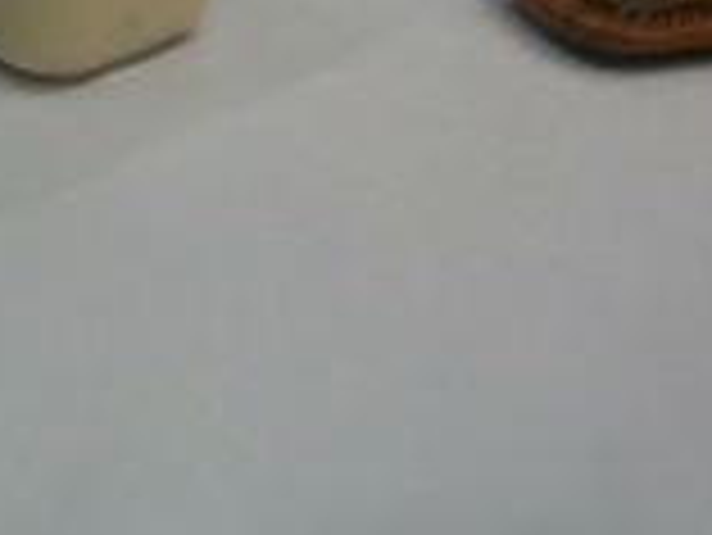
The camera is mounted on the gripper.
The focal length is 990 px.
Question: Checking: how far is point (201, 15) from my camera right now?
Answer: approx. 14.5 inches

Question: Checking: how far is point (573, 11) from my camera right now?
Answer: approx. 14.0 inches

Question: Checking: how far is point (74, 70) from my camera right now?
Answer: approx. 12.1 inches

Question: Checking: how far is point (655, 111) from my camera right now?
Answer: approx. 13.1 inches

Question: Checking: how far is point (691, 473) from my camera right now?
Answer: approx. 8.3 inches

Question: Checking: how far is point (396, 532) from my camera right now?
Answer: approx. 7.5 inches

